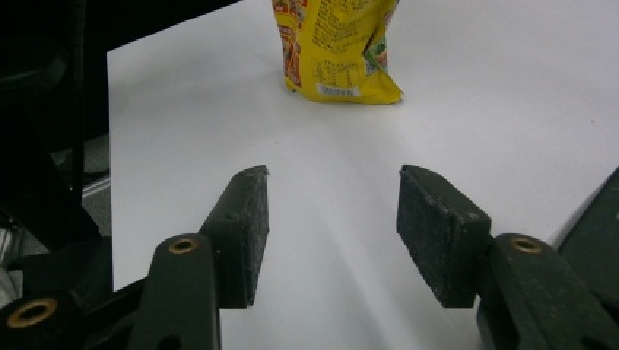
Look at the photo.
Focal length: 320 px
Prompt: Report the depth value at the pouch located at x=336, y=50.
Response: 0.203 m

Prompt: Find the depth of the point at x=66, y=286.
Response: 0.236 m

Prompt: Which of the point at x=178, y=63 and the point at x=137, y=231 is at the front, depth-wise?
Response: the point at x=137, y=231

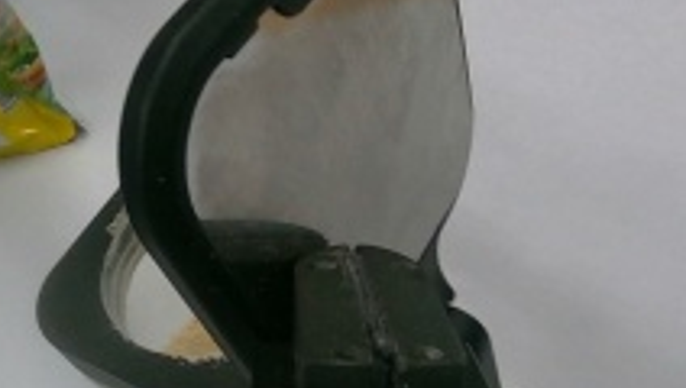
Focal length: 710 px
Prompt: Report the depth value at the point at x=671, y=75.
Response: 0.285 m

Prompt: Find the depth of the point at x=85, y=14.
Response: 0.404 m

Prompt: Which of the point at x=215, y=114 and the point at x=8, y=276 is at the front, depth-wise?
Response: the point at x=215, y=114

